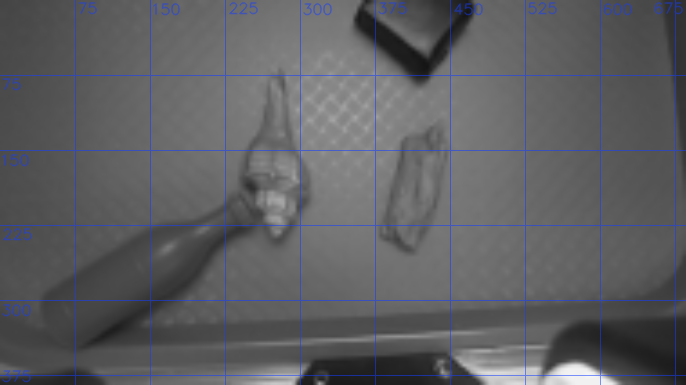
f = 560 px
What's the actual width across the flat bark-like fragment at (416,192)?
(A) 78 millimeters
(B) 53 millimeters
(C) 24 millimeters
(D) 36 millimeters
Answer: (C) 24 millimeters
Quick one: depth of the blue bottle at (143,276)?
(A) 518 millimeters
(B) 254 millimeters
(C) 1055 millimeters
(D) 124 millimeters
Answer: (B) 254 millimeters
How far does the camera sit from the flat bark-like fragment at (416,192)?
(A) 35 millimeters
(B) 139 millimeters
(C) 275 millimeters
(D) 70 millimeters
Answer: (C) 275 millimeters
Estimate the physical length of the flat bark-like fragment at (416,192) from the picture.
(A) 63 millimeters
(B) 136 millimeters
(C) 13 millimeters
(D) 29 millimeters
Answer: (A) 63 millimeters
